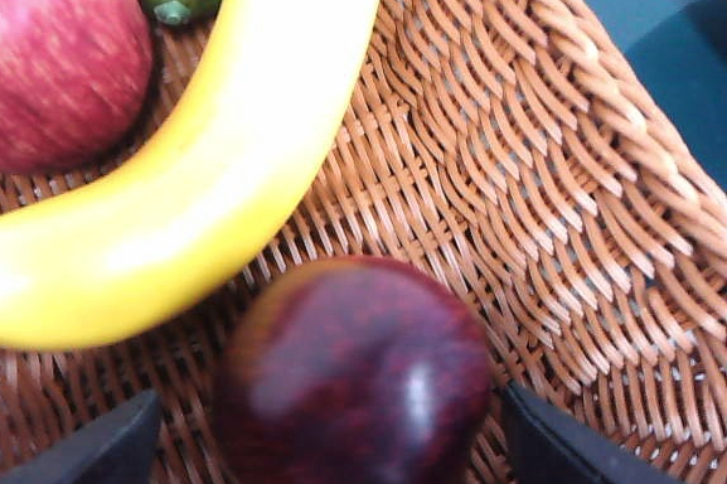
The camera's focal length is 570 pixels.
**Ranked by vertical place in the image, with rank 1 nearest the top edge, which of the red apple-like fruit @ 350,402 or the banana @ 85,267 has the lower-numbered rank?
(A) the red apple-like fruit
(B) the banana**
(B)

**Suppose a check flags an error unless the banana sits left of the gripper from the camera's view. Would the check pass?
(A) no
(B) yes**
(B)

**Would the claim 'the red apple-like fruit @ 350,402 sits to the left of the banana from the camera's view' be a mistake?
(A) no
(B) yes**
(B)

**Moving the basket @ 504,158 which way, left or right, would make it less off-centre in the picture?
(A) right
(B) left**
(B)

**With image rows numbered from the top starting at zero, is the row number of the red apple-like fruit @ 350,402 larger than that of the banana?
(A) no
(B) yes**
(B)

